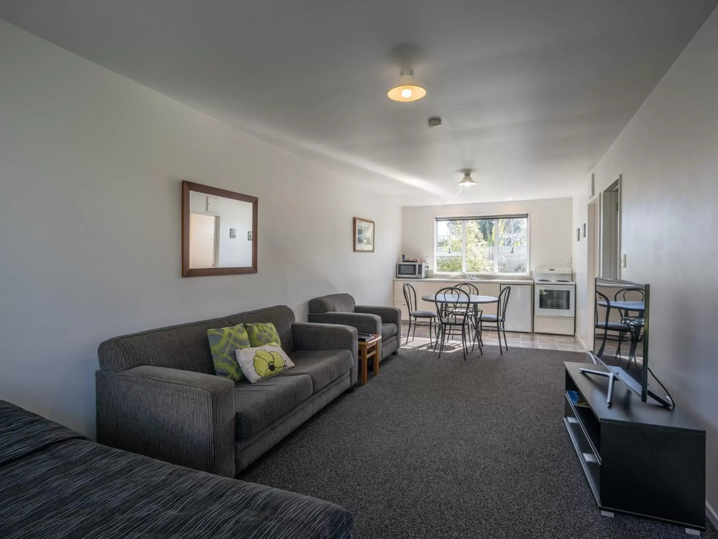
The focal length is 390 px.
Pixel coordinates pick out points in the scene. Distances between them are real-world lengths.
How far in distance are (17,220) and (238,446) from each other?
163 cm

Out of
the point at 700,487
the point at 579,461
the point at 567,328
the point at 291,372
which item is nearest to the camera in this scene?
the point at 700,487

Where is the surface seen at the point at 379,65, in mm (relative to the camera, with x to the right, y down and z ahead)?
(120, -1188, 2292)

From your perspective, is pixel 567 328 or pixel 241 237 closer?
pixel 241 237

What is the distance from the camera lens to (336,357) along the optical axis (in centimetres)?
332

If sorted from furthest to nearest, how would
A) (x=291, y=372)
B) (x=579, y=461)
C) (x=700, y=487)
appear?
(x=291, y=372), (x=579, y=461), (x=700, y=487)

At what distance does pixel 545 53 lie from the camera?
2175 mm

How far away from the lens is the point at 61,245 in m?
2.12

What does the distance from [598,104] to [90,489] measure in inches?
143

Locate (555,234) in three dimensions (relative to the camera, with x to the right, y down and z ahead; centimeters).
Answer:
(346, -62, 701)

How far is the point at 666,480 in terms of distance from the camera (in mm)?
1854

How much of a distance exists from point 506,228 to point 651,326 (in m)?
4.95

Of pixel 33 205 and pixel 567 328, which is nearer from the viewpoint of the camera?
pixel 33 205

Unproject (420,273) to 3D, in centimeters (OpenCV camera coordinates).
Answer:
(116, 9, 754)

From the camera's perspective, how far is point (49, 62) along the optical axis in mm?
2074

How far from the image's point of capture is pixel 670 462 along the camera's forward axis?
184cm

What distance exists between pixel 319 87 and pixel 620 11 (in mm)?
1642

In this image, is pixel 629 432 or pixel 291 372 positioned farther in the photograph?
pixel 291 372

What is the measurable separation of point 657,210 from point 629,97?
33.3 inches

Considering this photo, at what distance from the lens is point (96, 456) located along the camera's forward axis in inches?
56.5

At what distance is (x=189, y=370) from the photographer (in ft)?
8.30

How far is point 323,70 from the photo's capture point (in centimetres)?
235

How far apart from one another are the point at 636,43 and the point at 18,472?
3.31m
